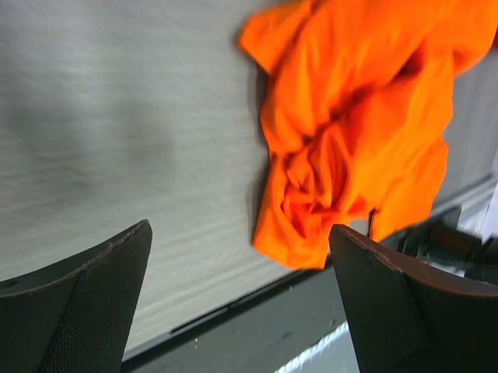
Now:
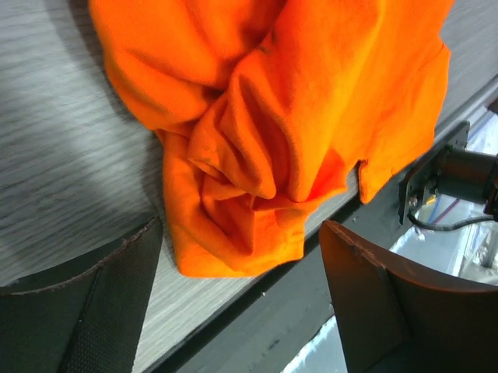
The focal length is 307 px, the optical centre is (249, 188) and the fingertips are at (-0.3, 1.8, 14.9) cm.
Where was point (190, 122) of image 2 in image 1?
[292, 154]
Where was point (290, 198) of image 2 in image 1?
[337, 210]
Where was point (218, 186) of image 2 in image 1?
[296, 193]
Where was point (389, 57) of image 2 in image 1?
[407, 142]
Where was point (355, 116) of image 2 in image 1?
[379, 175]
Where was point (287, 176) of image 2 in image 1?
[339, 196]
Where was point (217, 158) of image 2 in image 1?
[302, 176]
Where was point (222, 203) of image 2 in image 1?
[294, 205]
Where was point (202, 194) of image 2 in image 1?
[285, 197]
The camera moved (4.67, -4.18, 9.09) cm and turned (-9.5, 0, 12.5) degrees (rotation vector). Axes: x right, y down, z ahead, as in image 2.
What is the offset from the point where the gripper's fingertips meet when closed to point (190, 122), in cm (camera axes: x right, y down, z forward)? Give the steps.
Same point in image 1: (292, 154)
Lens distortion: small
Corrected for the turn = (292, 154) rotated by (9.5, 0, -12.5) degrees = (279, 92)
Shift in x = 279 - 190 = 89 px
Pixels from centre = 279 - 249 = 30 px
Depth = (focal length · move right - pixels from centre · move ahead) / shift = (307 · 4.67 - 30 · 9.09) / 89 = (1433.69 - 272.7) / 89 = 1160.99 / 89 = 13.0 cm
Right of the camera = (x - centre x) · depth / focal length = (190 - 249) · 13.0 / 307 = -2.5 cm
Down from the camera = (y - centre y) · depth / focal length = (122 - 188) · 13.0 / 307 = -2.8 cm
From the fingertips = (right, down, depth) - fingertips = (-2.5, -2.8, 13.0) - (-0.3, 1.8, 14.9) = (-2.2, -4.6, -1.9) cm
Between the fingers? no
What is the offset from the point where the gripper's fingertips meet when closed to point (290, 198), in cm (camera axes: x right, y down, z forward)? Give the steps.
Same point in image 1: (337, 210)
Lens distortion: small
Corrected for the turn = (337, 210) rotated by (9.5, 0, -12.5) degrees = (335, 140)
Shift in y = 140 - 198 = -58 px
Pixels from centre = 140 - 188 = -48 px
Depth = (focal length · move down - pixels from centre · move ahead) / shift = (307 · (-4.18) - (-48) · 9.09) / (-58) = (-1283.26 - (-436.32)) / (-58) = -846.94 / (-58) = 14.6 cm
Right of the camera = (x - centre x) · depth / focal length = (290 - 249) · 14.6 / 307 = 1.9 cm
Down from the camera = (y - centre y) · depth / focal length = (198 - 188) · 14.6 / 307 = 0.5 cm
From the fingertips = (right, down, depth) - fingertips = (1.9, 0.5, 14.6) - (-0.3, 1.8, 14.9) = (2.2, -1.3, -0.3) cm
Between the fingers? maybe
